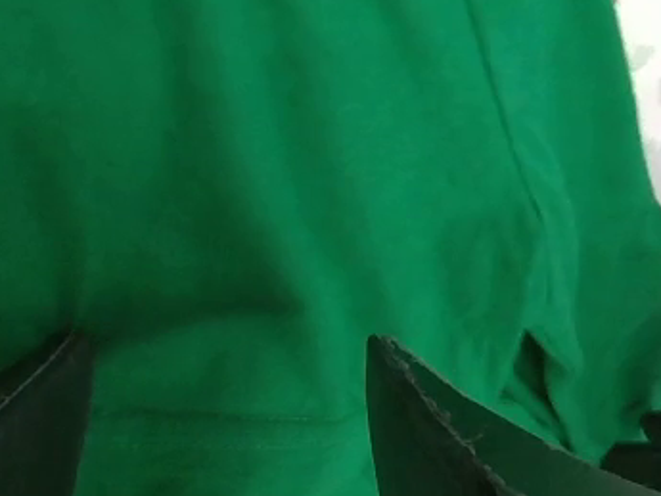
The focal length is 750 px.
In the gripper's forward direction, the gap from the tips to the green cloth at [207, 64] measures 3 cm.
